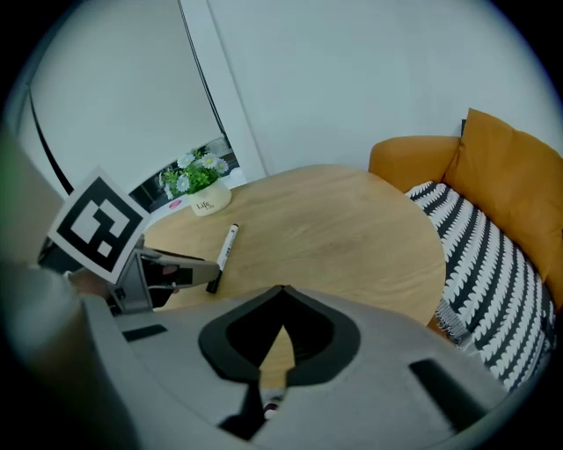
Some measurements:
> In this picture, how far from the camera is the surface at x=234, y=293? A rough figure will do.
Its depth is about 180 mm.
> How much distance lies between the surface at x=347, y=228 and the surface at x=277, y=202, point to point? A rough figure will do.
approx 172 mm
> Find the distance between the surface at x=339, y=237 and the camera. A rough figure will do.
That's 207 mm.
